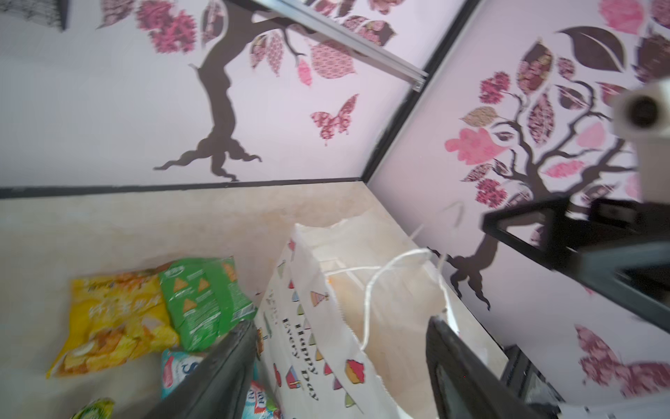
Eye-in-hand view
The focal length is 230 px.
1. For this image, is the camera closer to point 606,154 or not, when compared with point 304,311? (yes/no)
no
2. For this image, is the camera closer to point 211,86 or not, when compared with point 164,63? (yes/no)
no
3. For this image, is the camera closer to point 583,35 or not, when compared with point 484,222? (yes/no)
no
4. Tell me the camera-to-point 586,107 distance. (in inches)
Point 586,107 sits about 21.9 inches away.
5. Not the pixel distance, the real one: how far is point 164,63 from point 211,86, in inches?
Roughly 3.4 inches.
